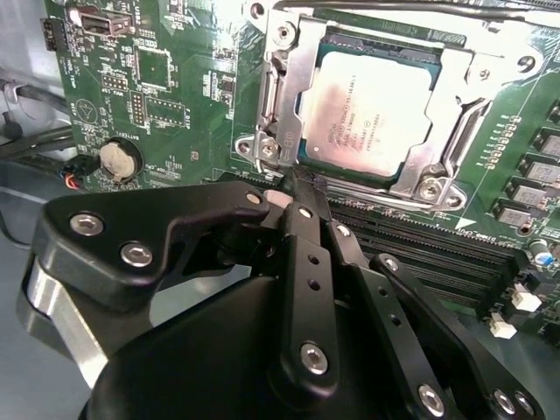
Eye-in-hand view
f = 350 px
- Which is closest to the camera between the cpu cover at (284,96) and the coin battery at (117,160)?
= cpu cover
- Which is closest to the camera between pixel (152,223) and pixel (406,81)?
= pixel (152,223)
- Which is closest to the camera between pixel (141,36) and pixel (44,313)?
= pixel (44,313)
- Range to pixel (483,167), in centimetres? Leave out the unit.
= 13.6
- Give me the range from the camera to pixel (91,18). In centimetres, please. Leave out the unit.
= 13.3
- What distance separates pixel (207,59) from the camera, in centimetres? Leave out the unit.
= 14.2
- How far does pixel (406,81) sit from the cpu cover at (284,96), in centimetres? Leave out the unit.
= 4.5
